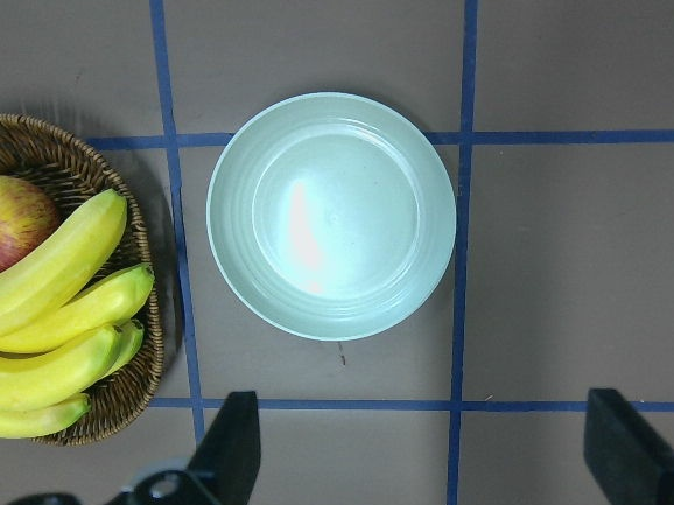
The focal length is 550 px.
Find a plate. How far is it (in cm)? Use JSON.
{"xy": [332, 207], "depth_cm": 44.8}
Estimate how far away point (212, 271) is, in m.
0.472
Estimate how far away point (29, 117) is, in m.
0.411
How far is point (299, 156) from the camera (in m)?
0.437
